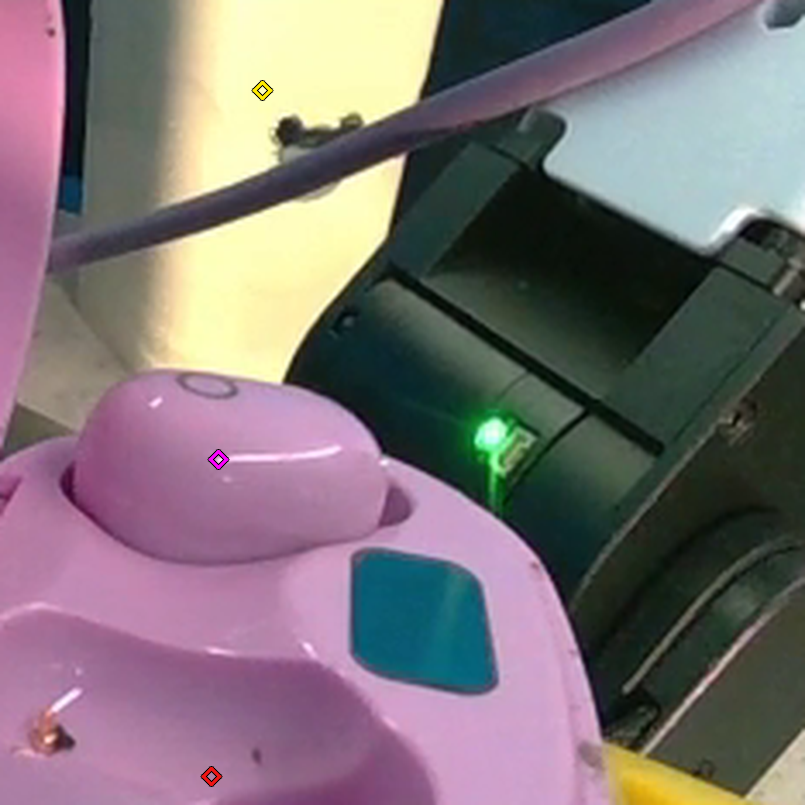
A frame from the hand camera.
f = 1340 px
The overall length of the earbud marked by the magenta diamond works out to 2.0 cm.
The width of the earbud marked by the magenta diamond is 1.2 cm.
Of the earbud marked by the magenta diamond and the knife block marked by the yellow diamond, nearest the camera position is the earbud.
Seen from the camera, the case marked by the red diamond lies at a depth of 6.9 cm.
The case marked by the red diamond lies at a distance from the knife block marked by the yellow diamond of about 50.1 cm.
